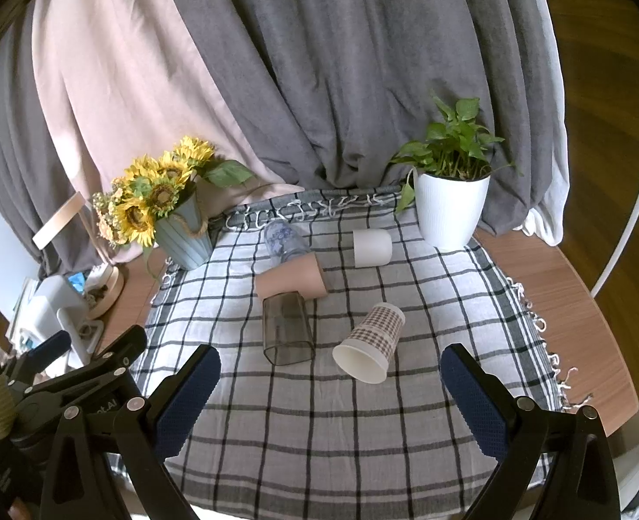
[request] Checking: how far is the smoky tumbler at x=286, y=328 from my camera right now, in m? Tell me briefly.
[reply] The depth of the smoky tumbler at x=286, y=328 is 0.347 meters.
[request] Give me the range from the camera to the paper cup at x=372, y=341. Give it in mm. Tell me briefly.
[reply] The range from the camera to the paper cup at x=372, y=341 is 294 millimeters.
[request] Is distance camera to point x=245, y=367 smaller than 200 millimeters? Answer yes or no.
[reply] no
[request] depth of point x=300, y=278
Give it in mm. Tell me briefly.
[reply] The camera is separated from point x=300, y=278 by 399 millimeters.
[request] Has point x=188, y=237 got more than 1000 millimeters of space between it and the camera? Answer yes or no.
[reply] no
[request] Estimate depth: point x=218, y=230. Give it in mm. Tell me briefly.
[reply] Relative to the camera, point x=218, y=230 sits at a depth of 637 millimeters.
